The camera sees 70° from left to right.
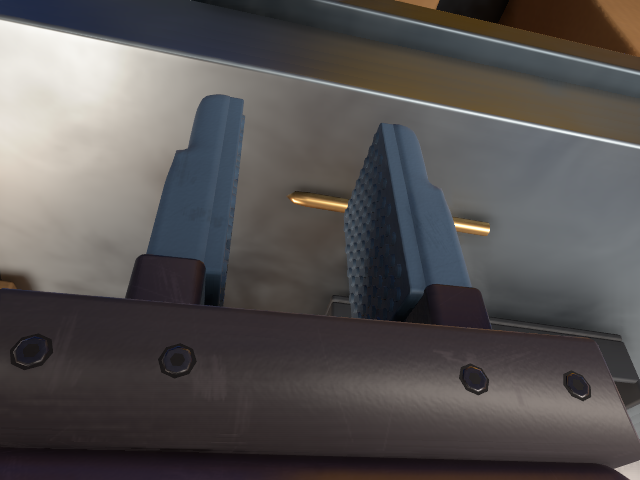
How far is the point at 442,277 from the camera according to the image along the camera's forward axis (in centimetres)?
8.8

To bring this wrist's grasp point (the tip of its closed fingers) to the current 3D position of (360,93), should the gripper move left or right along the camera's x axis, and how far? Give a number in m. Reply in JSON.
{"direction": "right", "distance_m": 0.021}

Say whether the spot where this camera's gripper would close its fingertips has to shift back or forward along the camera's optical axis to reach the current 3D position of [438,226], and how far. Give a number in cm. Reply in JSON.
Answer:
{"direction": "back", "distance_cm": 3.2}

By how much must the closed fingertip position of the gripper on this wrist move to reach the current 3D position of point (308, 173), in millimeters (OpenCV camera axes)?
(0, -9, 77)

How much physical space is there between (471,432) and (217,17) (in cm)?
17.8

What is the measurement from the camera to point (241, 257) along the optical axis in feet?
0.841

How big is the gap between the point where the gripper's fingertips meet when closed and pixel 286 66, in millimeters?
61

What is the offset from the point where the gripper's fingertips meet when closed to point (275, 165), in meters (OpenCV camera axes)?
(-0.014, -0.012, 0.074)

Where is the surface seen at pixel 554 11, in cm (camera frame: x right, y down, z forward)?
(24.7, -24.1, 48.3)

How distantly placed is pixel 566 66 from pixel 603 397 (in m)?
0.181

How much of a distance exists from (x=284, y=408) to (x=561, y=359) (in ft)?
0.153

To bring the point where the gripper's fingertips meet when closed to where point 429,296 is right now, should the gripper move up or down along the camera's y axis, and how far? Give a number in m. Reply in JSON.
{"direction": "down", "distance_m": 0.032}

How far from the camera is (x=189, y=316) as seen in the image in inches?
2.57

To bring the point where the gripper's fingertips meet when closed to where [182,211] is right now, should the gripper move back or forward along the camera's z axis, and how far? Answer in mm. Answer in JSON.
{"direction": "back", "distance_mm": 45}

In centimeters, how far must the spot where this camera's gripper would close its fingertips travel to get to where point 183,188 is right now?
4.7

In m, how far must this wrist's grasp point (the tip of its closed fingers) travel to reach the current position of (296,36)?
0.085

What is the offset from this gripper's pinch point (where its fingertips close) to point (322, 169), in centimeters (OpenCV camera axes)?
(0.7, -1.0, 7.5)

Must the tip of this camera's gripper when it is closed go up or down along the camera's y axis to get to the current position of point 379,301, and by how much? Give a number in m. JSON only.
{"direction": "down", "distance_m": 0.035}

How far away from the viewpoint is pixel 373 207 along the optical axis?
0.114 metres

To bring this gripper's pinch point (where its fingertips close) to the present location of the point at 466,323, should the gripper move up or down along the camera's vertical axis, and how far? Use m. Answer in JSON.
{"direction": "down", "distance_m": 0.036}
